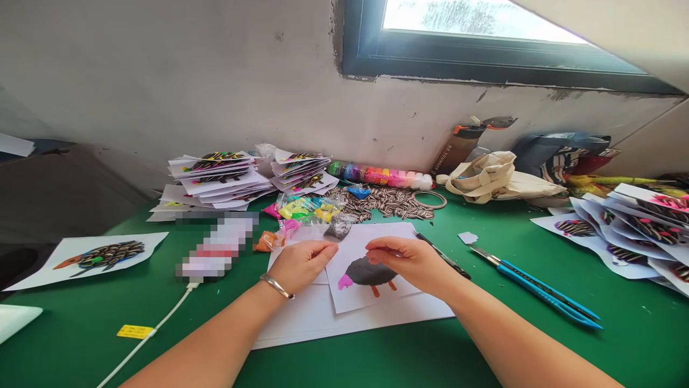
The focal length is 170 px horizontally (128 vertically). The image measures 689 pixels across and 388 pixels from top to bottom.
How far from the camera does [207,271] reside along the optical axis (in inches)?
9.87

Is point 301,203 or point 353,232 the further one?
point 301,203

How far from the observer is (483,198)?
438 mm

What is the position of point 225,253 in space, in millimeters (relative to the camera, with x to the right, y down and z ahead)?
(-226, 152, 321)

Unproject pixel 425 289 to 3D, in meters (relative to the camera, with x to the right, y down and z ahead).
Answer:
(0.096, 0.147, 0.195)

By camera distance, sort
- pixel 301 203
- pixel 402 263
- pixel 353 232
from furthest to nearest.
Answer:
pixel 301 203
pixel 353 232
pixel 402 263

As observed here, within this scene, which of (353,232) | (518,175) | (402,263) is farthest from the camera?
(518,175)

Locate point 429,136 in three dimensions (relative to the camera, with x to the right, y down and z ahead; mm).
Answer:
(255, -225, 491)

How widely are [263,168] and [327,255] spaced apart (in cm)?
36.0

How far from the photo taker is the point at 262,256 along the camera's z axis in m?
0.31

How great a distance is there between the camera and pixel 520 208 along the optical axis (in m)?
0.46

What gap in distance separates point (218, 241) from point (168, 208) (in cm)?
13.8

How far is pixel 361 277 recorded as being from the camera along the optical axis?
278mm

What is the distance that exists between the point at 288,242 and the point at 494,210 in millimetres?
532

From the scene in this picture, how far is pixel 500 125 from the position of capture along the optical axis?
1.460 ft

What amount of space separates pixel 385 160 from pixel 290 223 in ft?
1.33

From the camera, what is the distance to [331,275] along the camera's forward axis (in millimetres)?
279

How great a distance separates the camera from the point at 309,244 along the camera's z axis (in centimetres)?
25.0

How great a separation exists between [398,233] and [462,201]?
25.6cm

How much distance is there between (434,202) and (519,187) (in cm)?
19.8

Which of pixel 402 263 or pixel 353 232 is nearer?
pixel 402 263

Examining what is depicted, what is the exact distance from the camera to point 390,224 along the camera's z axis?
1.258 ft

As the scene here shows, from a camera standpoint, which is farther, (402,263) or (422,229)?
(422,229)
